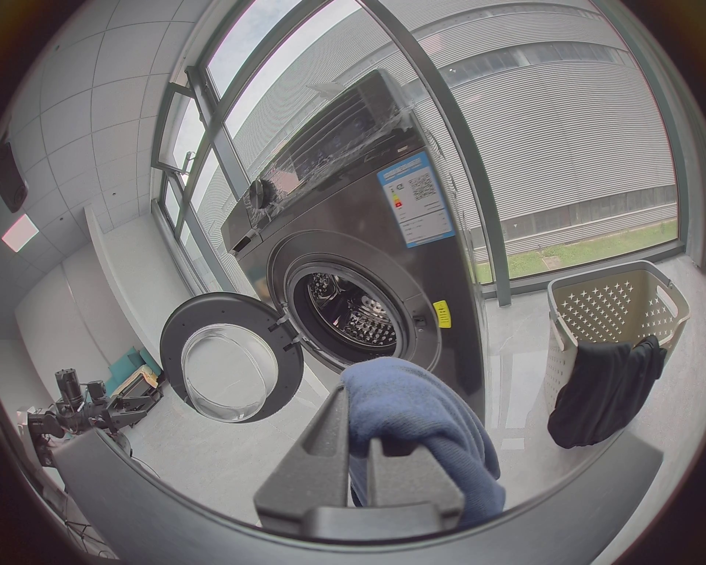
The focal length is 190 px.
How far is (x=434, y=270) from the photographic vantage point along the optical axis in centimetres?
25.4

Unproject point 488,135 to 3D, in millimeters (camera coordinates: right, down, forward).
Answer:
(579, -629, 582)

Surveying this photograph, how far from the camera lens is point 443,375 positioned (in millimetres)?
351

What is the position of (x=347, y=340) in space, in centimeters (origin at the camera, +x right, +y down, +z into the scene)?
(-1.8, 18.0, 57.4)

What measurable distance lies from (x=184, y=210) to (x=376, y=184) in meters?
3.172

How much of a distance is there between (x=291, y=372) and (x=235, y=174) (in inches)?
60.72

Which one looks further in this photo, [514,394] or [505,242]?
[505,242]

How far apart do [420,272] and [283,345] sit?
1.450 ft

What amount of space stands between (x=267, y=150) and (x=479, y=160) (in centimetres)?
133.6

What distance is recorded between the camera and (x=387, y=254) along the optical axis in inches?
10.98

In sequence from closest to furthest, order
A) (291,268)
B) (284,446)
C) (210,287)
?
1. (291,268)
2. (284,446)
3. (210,287)

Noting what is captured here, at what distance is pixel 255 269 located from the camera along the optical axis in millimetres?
495

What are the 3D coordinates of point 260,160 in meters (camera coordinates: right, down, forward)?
(-0.705, -0.924, 1.209)

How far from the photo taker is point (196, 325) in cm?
42.5

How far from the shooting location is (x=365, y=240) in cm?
28.5

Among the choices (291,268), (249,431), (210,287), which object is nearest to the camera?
(291,268)

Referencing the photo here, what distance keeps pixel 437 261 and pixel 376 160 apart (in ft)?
0.504

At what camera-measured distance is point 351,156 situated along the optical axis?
220 mm

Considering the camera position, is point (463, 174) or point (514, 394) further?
point (463, 174)

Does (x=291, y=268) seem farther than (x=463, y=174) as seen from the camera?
No

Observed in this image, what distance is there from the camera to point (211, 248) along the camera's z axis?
2.220 meters

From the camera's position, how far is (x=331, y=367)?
0.572 metres

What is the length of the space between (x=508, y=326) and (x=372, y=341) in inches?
25.10
